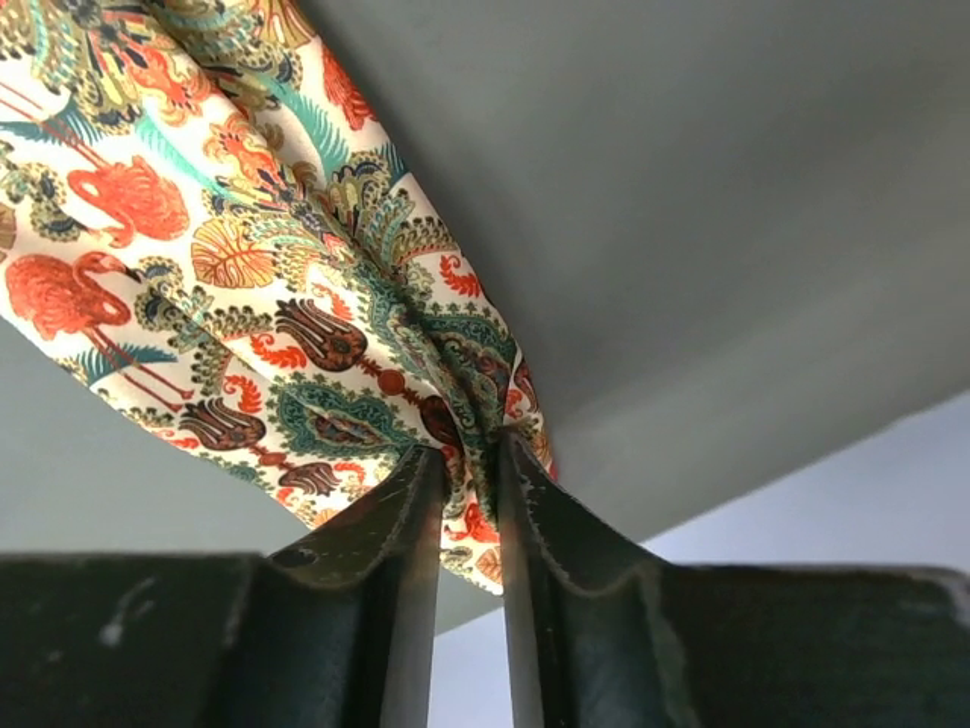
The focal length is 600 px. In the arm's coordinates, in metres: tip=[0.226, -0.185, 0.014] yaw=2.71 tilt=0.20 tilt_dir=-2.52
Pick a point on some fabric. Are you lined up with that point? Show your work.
Fabric: at (228, 254)
Where the gripper would land: (470, 449)
Offset right in the image ≈ -0.043 m
Offset up in the image ≈ 0.058 m
Image right, in the arm's axes = (cos(yaw), sin(yaw)) = (cos(2.71), sin(2.71)) = (-0.908, 0.418)
Image up, in the arm's axes = (-sin(yaw), cos(yaw)) = (-0.418, -0.908)
Move = offset right × image right + offset up × image up = -0.043 × (-0.908, 0.418) + 0.058 × (-0.418, -0.908) = (0.015, -0.071) m
New position = tip + move = (0.226, -0.185) + (0.015, -0.071) = (0.241, -0.256) m
Distance to move = √(0.015² + (-0.071)²) = 0.073 m
Lined up (within 0.02 m)? 0.073 ≥ 0.02, so no
